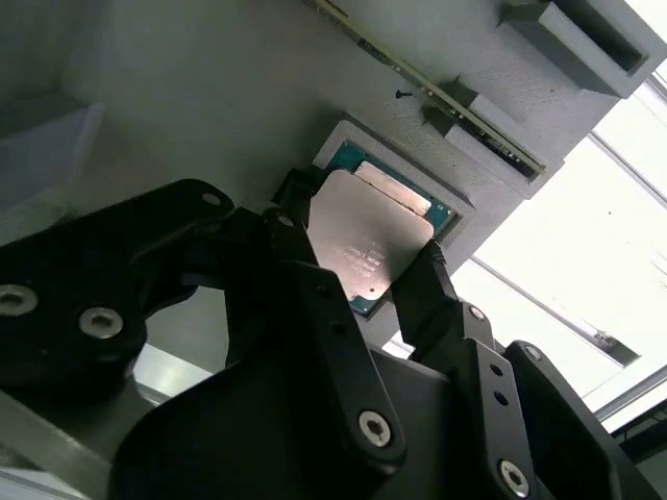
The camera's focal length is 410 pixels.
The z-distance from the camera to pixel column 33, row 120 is 11 centimetres.
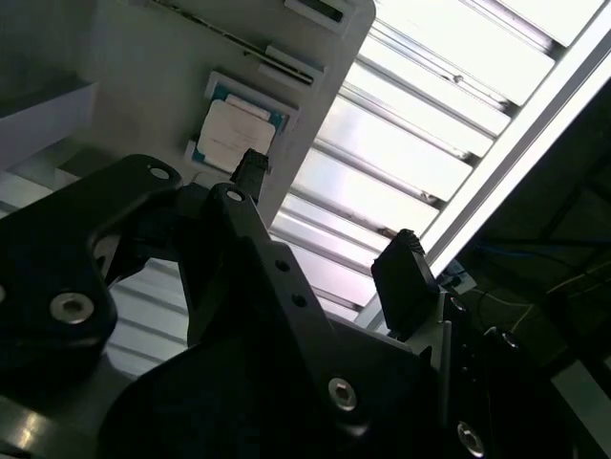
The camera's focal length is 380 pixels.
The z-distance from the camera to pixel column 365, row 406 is 6 centimetres.
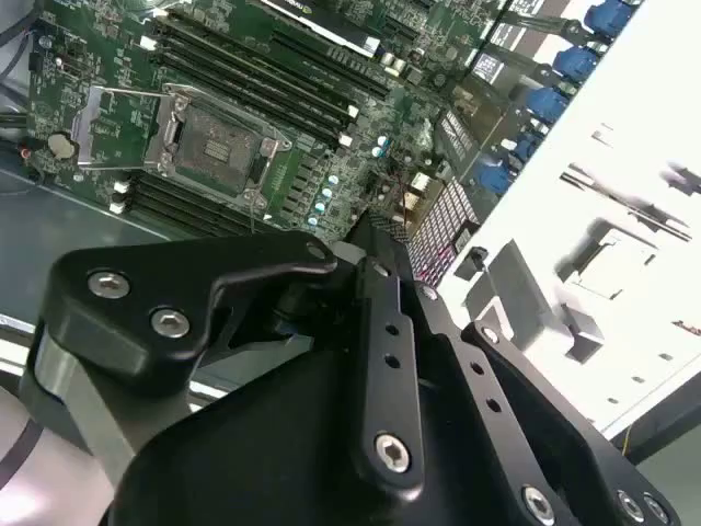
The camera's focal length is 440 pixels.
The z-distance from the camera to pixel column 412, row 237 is 34 centimetres.
